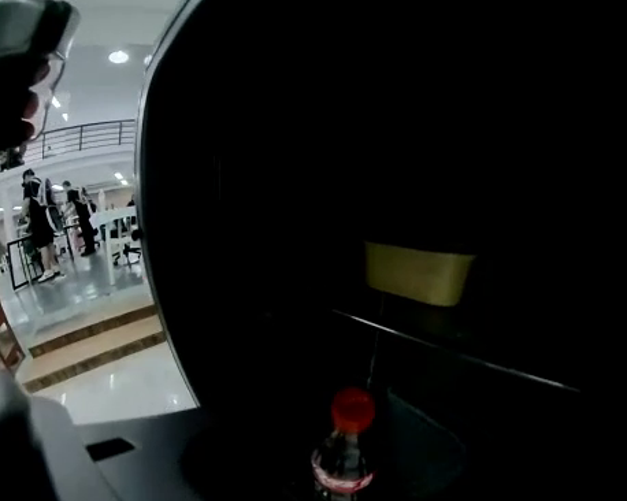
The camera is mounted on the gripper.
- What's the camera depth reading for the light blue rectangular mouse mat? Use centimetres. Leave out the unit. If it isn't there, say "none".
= none
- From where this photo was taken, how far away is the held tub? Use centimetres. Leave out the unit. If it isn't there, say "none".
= none
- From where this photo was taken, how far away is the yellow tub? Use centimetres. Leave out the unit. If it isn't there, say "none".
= 15.4
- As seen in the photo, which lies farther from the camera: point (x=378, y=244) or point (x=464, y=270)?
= point (x=378, y=244)
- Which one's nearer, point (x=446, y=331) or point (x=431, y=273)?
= point (x=446, y=331)
